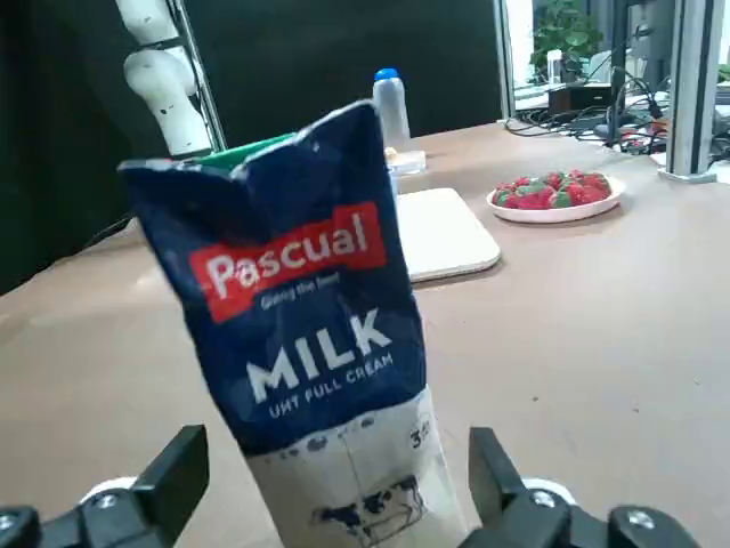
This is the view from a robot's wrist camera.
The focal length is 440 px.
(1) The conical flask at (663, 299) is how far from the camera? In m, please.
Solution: I don't see a conical flask.
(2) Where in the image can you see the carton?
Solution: (314, 341)
